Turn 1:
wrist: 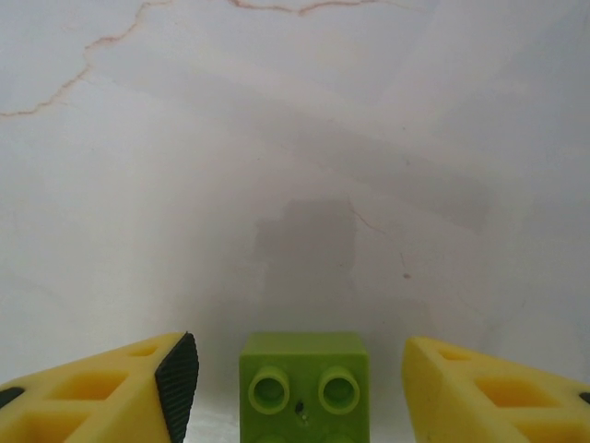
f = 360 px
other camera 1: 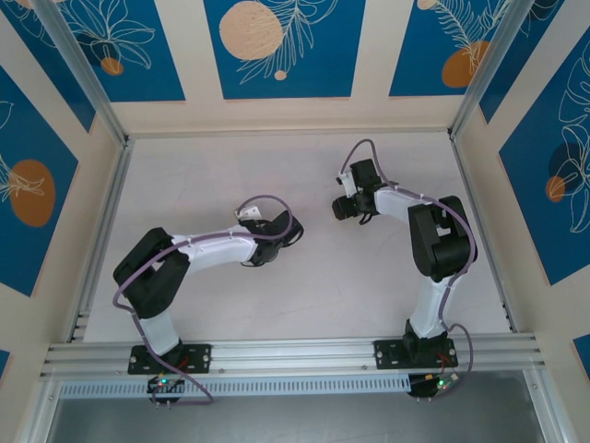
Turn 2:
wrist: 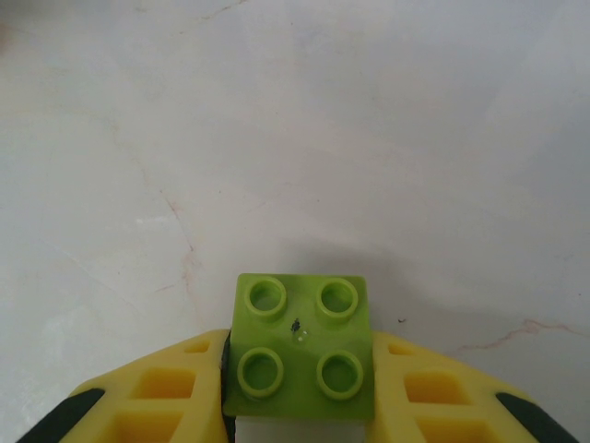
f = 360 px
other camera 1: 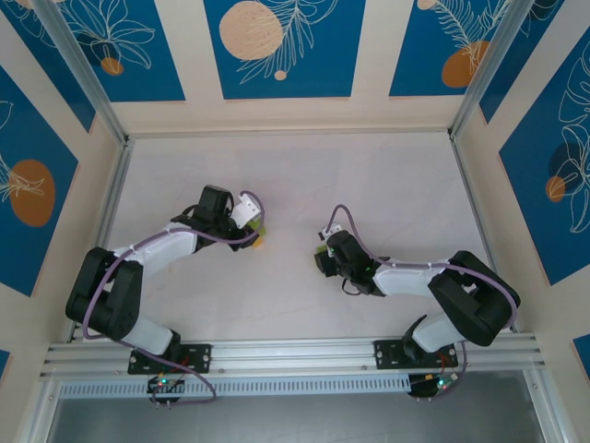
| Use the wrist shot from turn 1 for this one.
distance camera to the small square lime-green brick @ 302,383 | 0.085 meters |
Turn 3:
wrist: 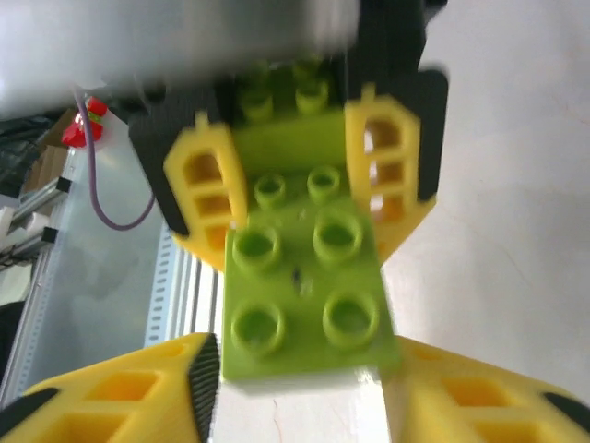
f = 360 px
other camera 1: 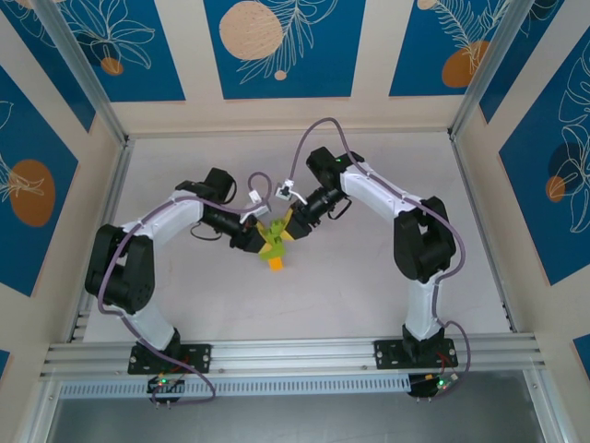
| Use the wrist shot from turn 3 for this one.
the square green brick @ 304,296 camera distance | 0.080 meters |
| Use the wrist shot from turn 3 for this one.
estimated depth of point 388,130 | 0.099 meters |
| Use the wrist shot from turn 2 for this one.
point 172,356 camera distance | 0.075 meters |
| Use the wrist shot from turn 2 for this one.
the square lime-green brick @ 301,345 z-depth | 0.078 meters |
